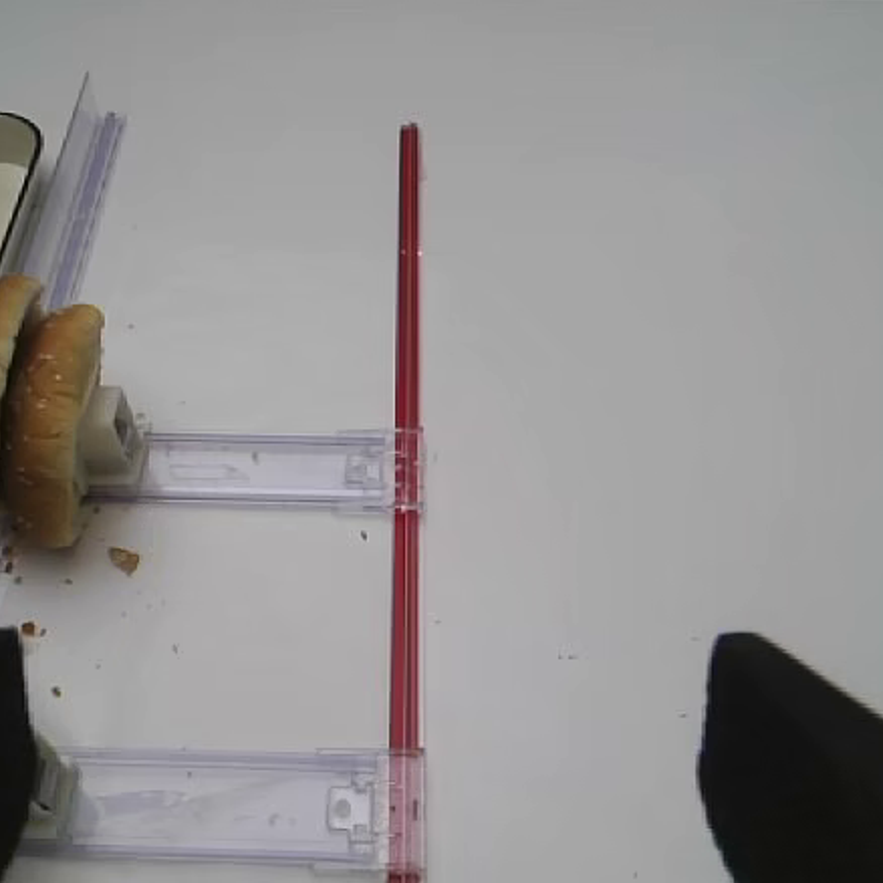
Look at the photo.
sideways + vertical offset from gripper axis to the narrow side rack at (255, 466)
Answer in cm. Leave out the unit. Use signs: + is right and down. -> -4.5, 8.9
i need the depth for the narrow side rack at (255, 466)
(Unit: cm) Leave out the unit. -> 40.9
